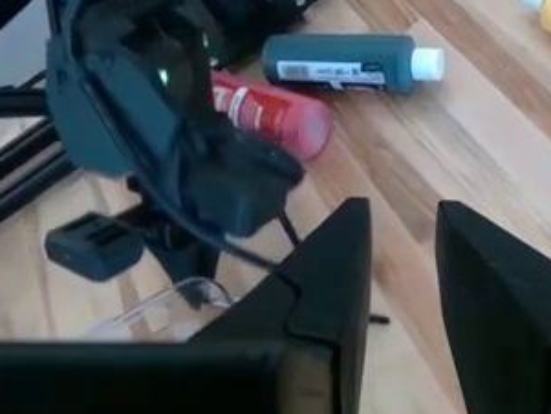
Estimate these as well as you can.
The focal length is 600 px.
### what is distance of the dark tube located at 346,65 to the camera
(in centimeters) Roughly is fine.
About 52 centimeters from the camera.

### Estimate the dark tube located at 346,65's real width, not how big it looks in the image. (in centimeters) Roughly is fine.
Around 5 centimeters across.

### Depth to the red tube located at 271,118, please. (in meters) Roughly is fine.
Roughly 0.51 meters from the viewpoint.

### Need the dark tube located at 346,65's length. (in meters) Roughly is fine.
Roughly 0.17 meters.

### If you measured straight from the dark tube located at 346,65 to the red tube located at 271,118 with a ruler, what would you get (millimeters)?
About 79 millimeters, straight-line.

